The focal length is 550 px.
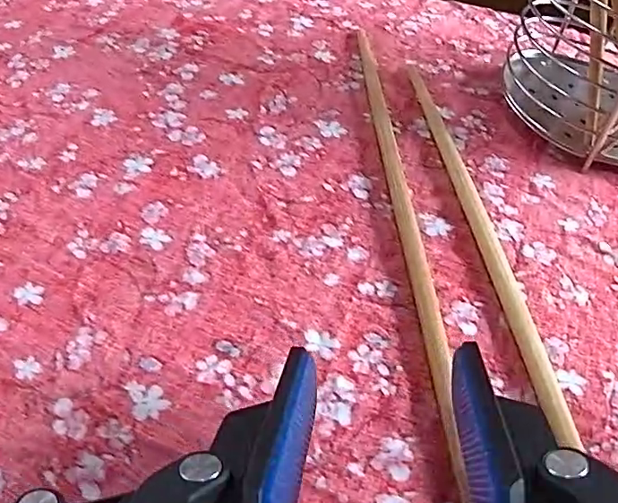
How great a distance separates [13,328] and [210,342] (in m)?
0.063

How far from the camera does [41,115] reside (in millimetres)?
214

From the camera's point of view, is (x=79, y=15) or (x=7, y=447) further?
(x=79, y=15)

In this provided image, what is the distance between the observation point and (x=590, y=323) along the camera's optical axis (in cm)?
17.0

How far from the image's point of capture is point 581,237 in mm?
196

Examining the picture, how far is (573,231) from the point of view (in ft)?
0.646

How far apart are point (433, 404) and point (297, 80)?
15.6 cm

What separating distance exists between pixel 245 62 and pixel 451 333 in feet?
0.515

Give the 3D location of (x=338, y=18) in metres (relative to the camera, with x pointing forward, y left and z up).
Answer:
(0.279, -0.013, 0.125)

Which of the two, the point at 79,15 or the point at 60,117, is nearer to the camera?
the point at 60,117

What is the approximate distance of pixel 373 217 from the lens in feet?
0.634

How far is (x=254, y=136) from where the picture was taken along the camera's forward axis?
21.5 cm

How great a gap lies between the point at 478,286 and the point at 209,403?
9.4 centimetres

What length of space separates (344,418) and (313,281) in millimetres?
46

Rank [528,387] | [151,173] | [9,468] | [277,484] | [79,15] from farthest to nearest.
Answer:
[79,15]
[151,173]
[528,387]
[9,468]
[277,484]

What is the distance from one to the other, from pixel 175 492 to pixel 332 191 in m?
0.141

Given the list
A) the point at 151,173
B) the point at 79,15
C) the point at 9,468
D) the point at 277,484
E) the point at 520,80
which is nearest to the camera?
the point at 277,484

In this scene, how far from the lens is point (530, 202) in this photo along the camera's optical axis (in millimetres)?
205

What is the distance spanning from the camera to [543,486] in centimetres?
7.1

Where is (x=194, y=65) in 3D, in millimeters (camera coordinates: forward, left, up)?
(242, 54, 84)

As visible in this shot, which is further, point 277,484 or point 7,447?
point 7,447

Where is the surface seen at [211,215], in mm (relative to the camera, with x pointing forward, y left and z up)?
(187, 33, 12)

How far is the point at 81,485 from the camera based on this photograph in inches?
5.00
